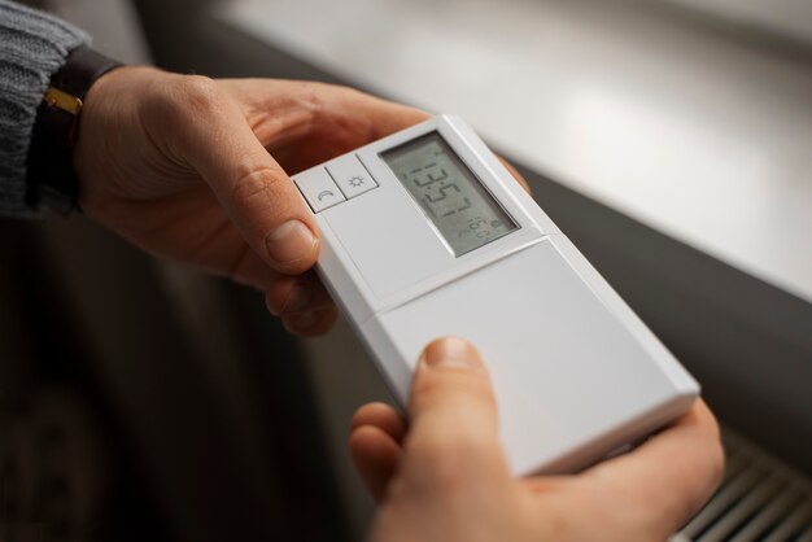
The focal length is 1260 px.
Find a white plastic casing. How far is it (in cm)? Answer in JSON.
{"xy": [496, 306], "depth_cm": 34.1}
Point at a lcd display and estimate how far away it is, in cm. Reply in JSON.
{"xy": [449, 193], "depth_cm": 37.9}
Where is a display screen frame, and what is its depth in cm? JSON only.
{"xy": [461, 175], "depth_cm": 38.5}
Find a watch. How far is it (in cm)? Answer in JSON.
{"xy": [61, 131], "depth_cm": 44.1}
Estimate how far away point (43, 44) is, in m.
0.437
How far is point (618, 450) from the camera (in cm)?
32.6
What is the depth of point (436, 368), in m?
0.320
